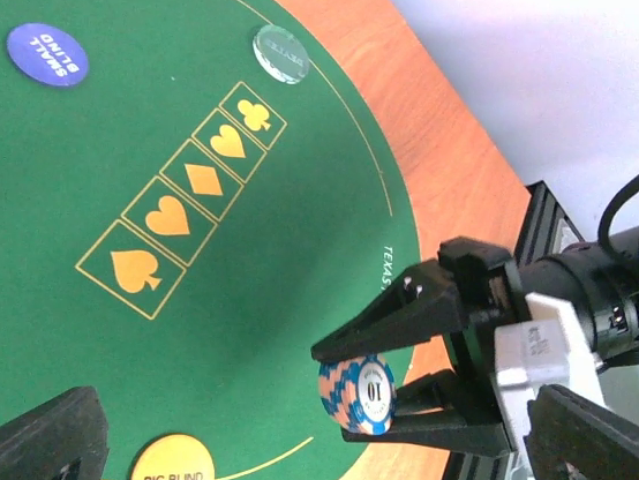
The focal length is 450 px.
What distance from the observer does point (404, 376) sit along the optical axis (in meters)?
0.397

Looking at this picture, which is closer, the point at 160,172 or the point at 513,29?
the point at 160,172

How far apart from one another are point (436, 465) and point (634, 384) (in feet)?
1.626

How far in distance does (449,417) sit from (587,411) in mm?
156

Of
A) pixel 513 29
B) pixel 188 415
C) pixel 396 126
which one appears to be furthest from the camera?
pixel 513 29

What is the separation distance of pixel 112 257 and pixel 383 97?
0.380 metres

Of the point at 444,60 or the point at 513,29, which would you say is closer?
the point at 513,29

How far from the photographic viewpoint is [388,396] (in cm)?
22.8

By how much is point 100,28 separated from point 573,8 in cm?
57.6

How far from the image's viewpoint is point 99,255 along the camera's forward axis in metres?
0.273

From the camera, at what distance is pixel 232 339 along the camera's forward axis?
308 millimetres

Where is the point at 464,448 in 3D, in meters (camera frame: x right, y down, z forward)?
(0.069, 0.100, 0.214)

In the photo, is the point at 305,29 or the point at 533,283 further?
the point at 305,29

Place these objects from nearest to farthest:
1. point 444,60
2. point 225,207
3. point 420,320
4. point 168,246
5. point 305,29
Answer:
point 420,320 < point 168,246 < point 225,207 < point 305,29 < point 444,60

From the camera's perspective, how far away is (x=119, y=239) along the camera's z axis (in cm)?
28.4

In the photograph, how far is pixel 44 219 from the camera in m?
0.260

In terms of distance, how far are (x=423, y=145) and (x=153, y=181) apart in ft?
1.162

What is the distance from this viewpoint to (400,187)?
49.6 centimetres

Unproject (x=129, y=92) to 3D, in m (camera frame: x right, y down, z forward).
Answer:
(-0.138, -0.107, 0.325)

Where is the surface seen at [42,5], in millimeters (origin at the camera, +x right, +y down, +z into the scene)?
(-191, -162, 306)

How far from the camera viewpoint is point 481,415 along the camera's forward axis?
21.7 cm

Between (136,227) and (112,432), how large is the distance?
12.5 cm

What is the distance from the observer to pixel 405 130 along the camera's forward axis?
1.788ft
